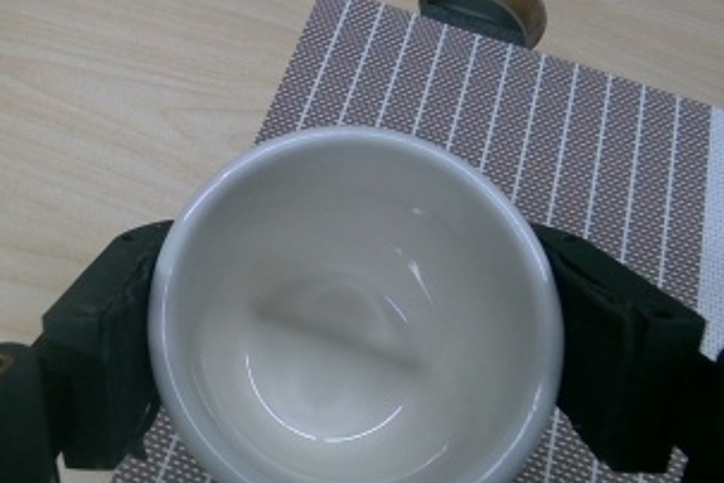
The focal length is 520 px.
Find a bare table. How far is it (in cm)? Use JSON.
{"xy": [29, 87], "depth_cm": 18.3}
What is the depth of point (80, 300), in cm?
7.0
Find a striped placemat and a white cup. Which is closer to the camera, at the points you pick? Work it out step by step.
Striped placemat: at (627, 149), depth ≈ 18.2 cm
White cup: at (352, 316), depth ≈ 10.1 cm
Comparison: 10.1 < 18.2
Closer to the camera: white cup
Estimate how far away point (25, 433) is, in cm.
5.2
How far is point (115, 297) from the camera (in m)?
0.071
